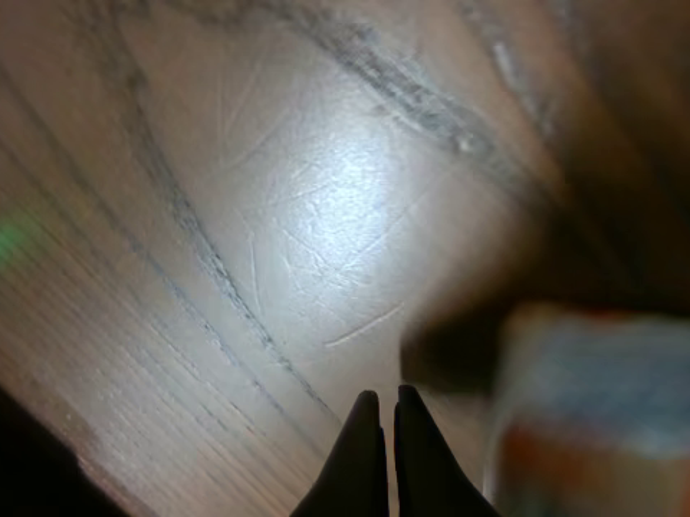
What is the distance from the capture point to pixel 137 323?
13.0cm

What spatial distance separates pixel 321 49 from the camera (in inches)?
3.03

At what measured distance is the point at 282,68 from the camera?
81mm

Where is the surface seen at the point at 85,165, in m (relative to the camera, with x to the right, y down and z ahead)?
(-0.059, -0.021, 0.110)

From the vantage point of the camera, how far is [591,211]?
72mm

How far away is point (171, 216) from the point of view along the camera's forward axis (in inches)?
4.21

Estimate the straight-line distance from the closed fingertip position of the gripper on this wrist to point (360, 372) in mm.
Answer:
15

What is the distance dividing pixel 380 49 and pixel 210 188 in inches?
1.82

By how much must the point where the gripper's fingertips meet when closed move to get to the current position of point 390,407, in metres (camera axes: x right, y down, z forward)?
(0.004, 0.001, 0.015)

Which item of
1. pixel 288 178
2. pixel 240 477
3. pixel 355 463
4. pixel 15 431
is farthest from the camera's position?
pixel 15 431

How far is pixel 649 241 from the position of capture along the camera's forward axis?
7.1cm

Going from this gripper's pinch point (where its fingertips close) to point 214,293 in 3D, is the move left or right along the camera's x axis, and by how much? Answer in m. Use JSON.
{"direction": "left", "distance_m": 0.037}

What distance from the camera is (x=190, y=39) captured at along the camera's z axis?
85mm

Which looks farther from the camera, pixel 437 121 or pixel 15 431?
pixel 15 431

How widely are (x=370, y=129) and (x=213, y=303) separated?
60mm

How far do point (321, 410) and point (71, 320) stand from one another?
0.079 meters

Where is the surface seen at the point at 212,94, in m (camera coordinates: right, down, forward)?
(-0.025, -0.031, 0.089)

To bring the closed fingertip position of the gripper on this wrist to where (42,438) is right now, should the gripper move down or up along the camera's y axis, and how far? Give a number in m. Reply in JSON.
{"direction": "down", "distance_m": 0.034}

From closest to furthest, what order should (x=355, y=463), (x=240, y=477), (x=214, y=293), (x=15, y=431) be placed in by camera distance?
(x=355, y=463)
(x=214, y=293)
(x=240, y=477)
(x=15, y=431)

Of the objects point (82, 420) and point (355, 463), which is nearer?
point (355, 463)

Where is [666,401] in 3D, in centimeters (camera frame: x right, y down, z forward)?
(5.4, 2.4, 7.4)

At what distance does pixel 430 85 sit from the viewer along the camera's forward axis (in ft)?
0.239

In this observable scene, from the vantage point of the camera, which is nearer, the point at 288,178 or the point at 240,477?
the point at 288,178

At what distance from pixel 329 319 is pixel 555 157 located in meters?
0.057

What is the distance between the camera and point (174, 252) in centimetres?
11.2

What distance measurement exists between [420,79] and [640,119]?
33 mm
